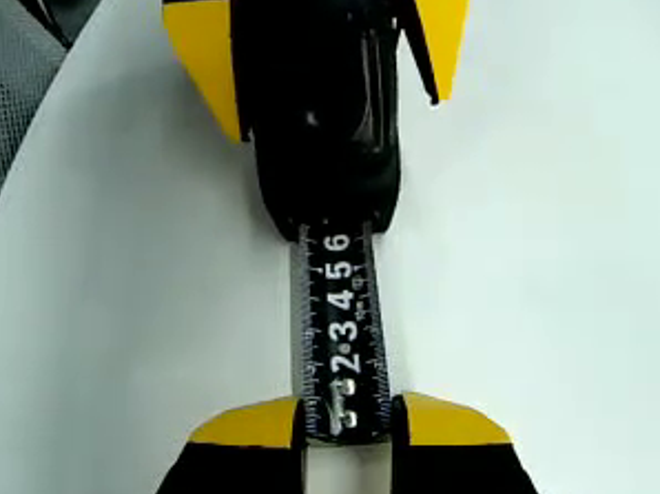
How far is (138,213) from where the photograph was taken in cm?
18.0

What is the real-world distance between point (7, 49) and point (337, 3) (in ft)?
0.790

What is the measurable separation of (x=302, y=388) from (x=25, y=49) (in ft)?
0.890

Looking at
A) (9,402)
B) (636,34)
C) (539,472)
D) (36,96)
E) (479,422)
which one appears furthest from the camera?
(36,96)

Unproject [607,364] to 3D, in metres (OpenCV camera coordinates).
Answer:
(0.090, 0.043, 0.133)

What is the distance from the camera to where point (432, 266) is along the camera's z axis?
0.519 ft

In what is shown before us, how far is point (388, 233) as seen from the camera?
16.6cm

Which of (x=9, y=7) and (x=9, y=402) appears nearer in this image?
(x=9, y=402)

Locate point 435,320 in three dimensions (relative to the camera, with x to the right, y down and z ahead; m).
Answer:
(0.034, 0.024, 0.149)

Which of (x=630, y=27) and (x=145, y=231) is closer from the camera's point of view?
(x=145, y=231)

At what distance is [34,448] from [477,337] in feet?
0.517

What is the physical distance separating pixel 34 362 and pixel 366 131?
0.481 feet

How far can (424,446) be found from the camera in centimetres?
8.6

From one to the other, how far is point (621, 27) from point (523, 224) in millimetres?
165

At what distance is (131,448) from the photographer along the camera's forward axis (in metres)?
0.134

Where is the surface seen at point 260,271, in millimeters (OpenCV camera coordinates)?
(-24, 9, 163)

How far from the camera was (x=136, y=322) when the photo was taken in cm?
15.7

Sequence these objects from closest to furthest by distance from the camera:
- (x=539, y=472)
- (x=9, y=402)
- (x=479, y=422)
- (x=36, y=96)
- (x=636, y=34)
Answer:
(x=479, y=422) < (x=539, y=472) < (x=9, y=402) < (x=636, y=34) < (x=36, y=96)

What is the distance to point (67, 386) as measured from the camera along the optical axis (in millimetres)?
145

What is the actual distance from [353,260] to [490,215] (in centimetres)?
5.7

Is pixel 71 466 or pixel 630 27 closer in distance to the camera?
pixel 71 466

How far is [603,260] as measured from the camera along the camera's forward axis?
15.1cm

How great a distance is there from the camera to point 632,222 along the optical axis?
0.157 metres
